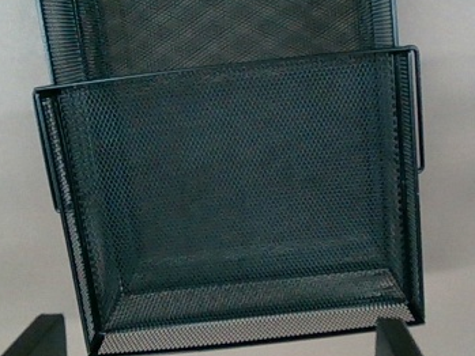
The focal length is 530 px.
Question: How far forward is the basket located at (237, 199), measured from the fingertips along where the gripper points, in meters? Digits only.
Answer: 0.333

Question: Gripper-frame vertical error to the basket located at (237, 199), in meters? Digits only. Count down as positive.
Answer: 0.036

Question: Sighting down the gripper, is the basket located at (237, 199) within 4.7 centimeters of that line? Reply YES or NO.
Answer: YES

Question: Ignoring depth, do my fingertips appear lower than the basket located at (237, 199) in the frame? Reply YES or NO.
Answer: YES

